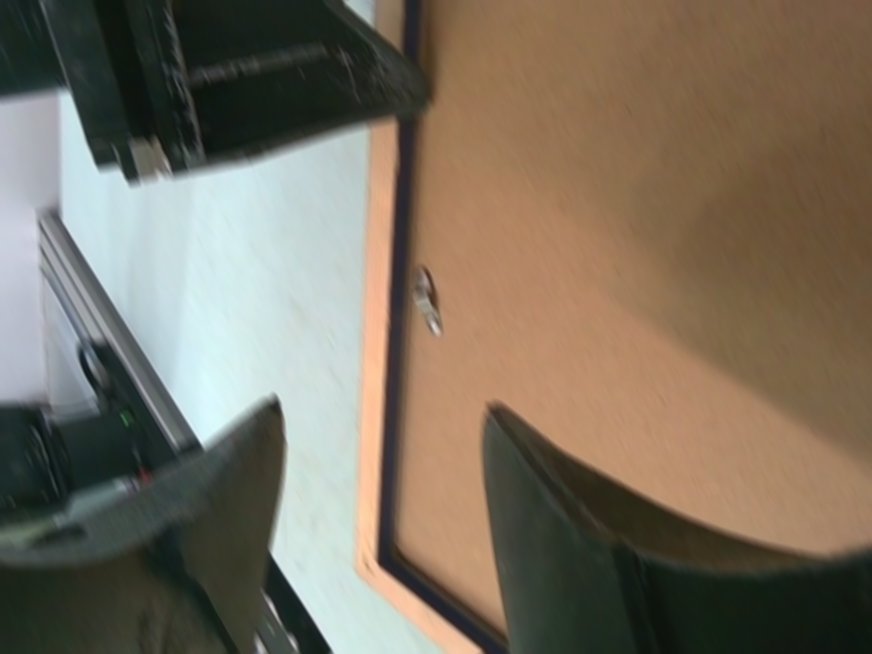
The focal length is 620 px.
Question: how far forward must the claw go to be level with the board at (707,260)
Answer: About 3.3cm

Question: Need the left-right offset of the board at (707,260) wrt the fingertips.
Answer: Right by 8.3cm

